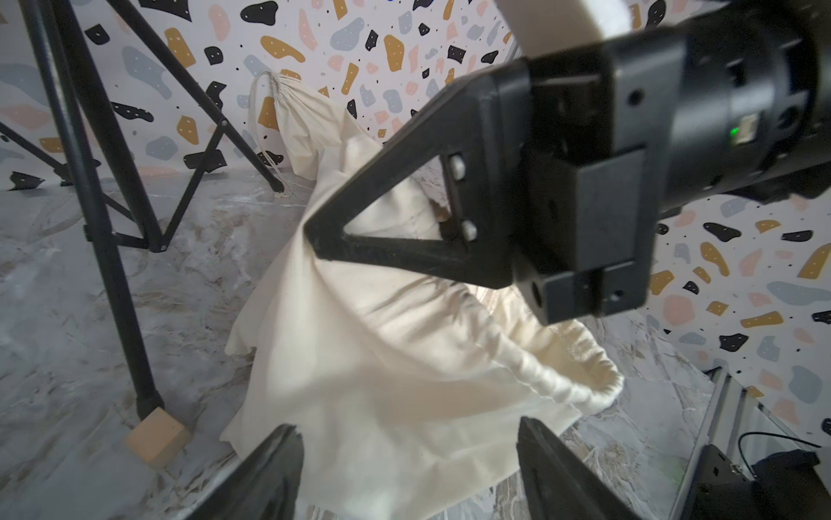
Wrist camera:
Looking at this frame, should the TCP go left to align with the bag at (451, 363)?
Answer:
No.
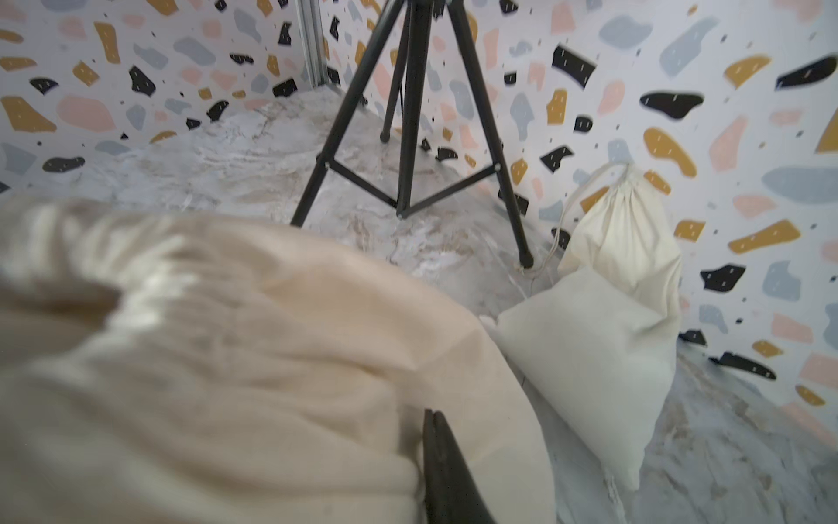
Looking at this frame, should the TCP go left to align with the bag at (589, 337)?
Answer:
No.
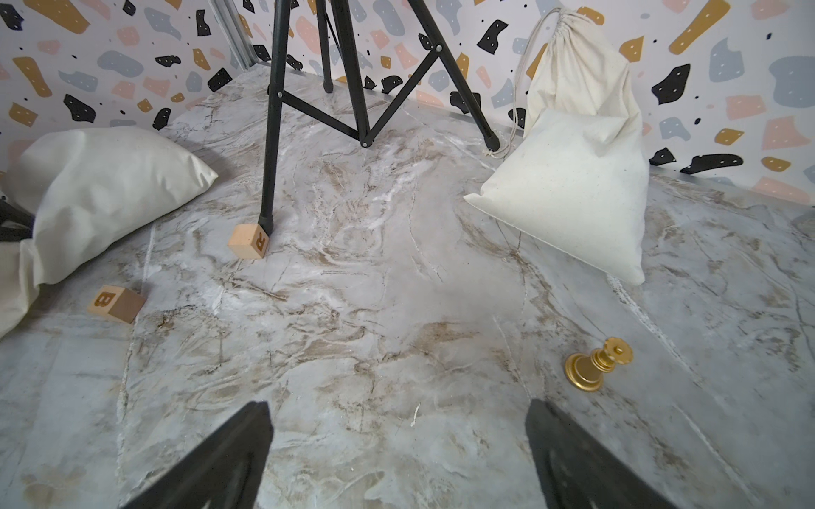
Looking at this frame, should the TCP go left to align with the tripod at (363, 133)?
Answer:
Yes.
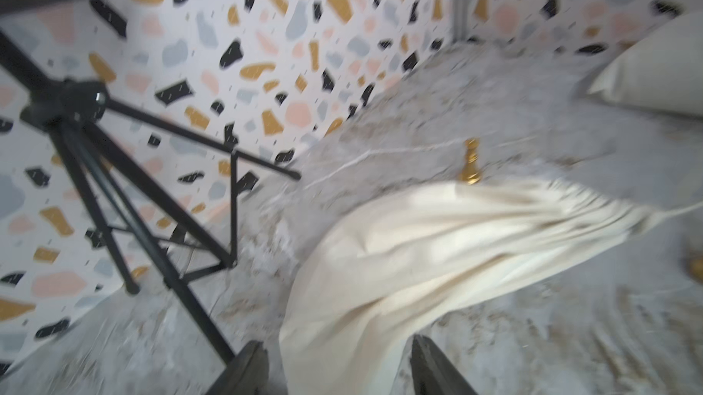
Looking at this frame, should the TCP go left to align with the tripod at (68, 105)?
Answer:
Yes.
